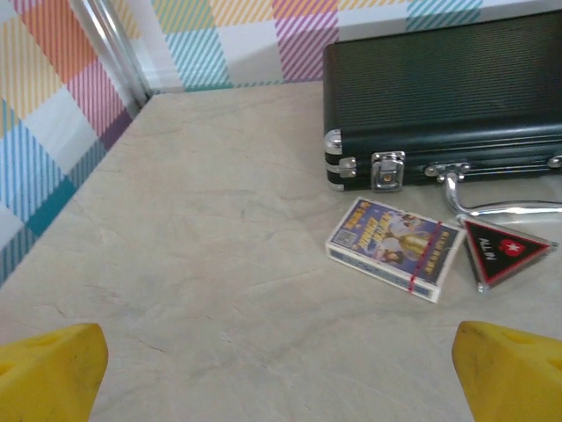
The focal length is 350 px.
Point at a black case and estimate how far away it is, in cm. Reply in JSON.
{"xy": [448, 96], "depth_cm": 29.9}
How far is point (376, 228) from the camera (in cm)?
27.4
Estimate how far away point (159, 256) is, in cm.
32.0
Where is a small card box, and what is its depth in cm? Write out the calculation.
Location: (393, 248)
Opposite edges: (340, 221), (450, 266)
Size in the image = sqrt((450 - 340)**2 + (266 - 221)**2) = 119 px
Real size ~ 8.7 cm
Depth = focal length * real size / size in the image = 350 * 8.7 / 119 = 25.6 cm
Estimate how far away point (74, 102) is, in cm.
48.2
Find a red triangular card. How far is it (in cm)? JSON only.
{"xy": [507, 252], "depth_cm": 25.0}
